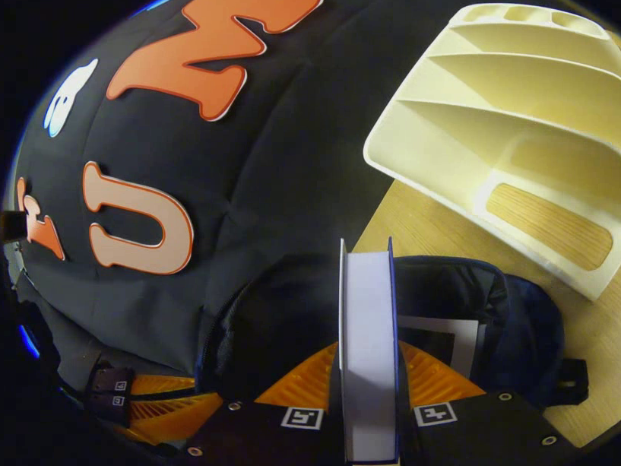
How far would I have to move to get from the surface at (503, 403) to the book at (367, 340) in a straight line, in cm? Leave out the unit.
7.9
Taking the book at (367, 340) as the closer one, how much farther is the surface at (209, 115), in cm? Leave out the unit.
23.4
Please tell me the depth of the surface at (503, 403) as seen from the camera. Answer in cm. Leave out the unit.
4.3
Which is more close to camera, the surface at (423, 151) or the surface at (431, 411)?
surface at (431, 411)
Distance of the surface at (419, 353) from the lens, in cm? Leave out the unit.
10.8
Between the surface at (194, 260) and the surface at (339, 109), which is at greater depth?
surface at (194, 260)
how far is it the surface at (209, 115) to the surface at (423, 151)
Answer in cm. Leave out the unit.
34.6
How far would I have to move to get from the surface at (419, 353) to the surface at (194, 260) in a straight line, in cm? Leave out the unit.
47.2
